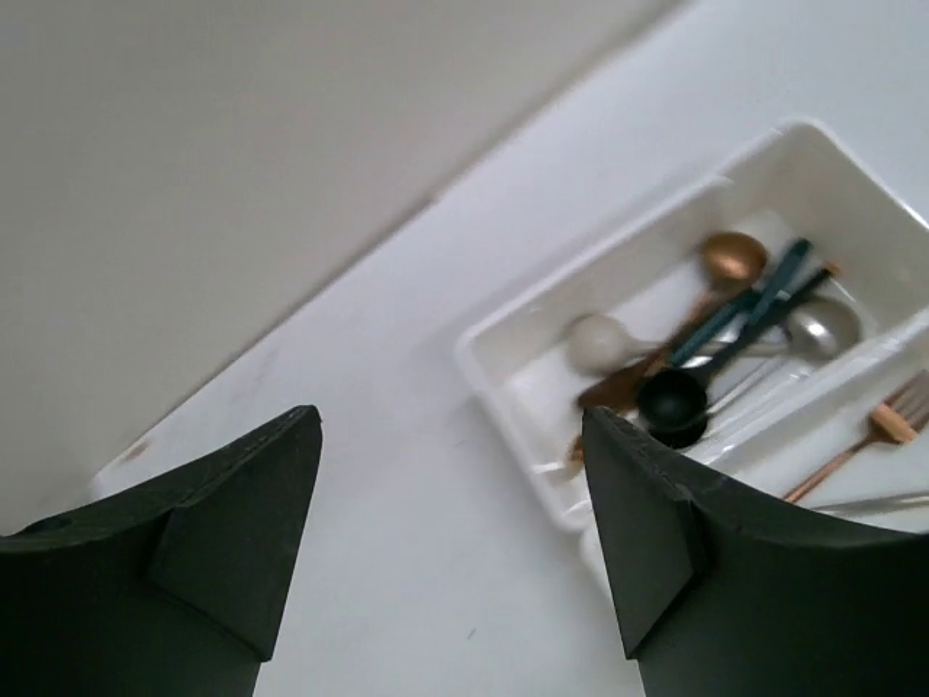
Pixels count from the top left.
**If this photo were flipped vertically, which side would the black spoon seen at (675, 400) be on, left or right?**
Right.

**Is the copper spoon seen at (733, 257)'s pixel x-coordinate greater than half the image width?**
Yes.

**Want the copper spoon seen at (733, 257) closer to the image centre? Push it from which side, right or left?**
Right.

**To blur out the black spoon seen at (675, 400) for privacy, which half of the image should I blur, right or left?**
Right.

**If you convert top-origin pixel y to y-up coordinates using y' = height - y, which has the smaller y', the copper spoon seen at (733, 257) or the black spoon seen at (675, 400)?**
The black spoon.

